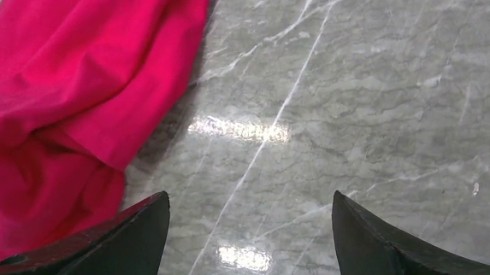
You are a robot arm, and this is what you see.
Question: fingertips to the red cloth at (x=91, y=39), forward component along the tool axis only?
Answer: 18.1 centimetres

Question: left/right distance from the fingertips to the red cloth at (x=91, y=39)
Answer: left: 14.2 centimetres

